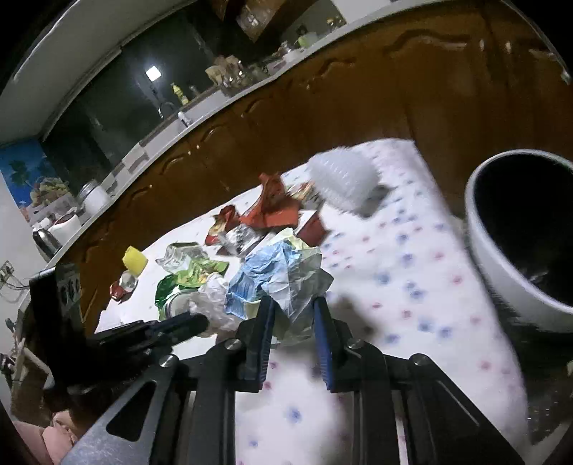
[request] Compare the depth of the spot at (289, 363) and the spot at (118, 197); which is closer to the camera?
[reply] spot at (289, 363)
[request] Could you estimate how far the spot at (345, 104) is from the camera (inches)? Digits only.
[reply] 32.5
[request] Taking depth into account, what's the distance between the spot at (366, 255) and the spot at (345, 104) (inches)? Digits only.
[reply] 36.2
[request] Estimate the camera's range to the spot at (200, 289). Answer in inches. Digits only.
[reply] 7.5
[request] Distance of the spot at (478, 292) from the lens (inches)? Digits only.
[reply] 4.4
